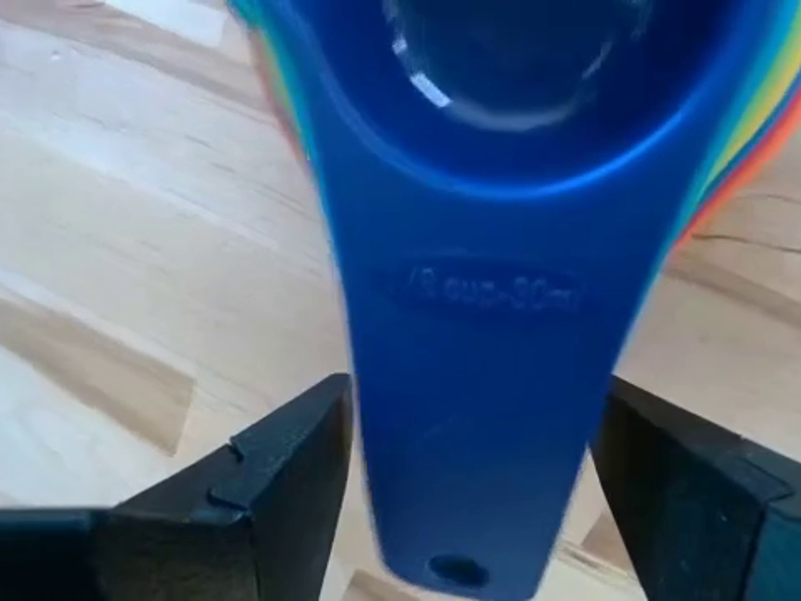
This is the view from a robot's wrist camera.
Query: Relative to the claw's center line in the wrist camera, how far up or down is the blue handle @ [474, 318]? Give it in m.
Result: Go 0.027 meters up.
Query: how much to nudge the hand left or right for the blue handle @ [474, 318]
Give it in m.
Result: Roughly 0.004 meters to the left.
